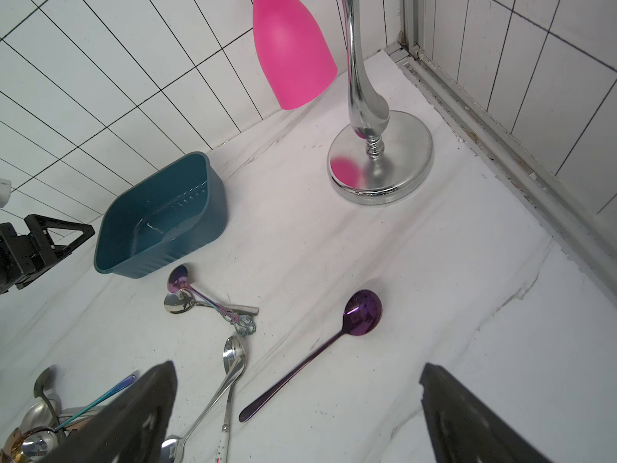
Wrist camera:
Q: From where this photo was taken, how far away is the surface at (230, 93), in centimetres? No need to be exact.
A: 50 cm
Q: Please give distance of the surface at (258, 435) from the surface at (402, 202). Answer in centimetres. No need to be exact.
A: 31 cm
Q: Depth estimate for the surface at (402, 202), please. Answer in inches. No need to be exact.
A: 14 in
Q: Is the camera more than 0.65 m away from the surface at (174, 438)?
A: no
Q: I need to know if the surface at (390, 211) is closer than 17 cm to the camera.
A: no
